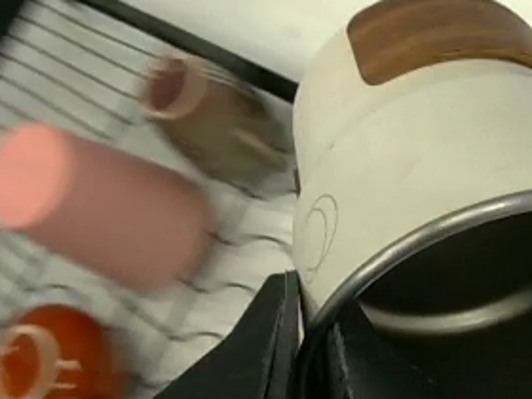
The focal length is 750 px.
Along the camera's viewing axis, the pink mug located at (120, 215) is 42.4 cm out.
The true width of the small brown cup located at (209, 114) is 5.5 cm.
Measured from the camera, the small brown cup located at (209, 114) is 43.5 cm away.
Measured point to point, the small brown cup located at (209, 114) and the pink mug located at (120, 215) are 7.7 cm apart.
